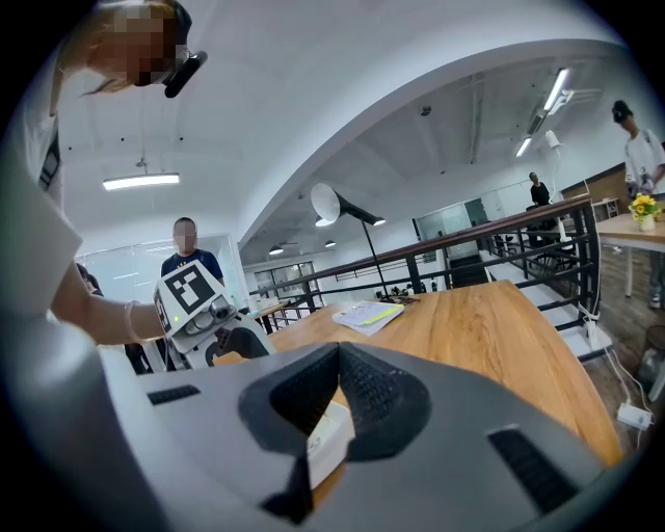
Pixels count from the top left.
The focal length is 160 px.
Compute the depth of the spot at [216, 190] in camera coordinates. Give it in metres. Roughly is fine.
~2.84 metres
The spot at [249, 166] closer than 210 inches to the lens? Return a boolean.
true
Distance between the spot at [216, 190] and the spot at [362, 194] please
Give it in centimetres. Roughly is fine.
~486 centimetres
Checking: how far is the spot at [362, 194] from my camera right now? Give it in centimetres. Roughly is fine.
~580 centimetres
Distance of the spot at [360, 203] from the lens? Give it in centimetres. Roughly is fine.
~644 centimetres
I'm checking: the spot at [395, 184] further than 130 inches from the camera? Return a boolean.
true
